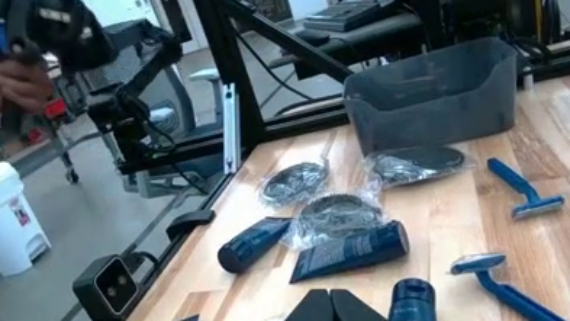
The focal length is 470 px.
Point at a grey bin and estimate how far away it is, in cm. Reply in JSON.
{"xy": [430, 87], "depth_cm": 67.4}
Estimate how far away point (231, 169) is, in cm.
74.9
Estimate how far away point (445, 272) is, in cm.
35.3
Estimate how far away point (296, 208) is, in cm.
55.1
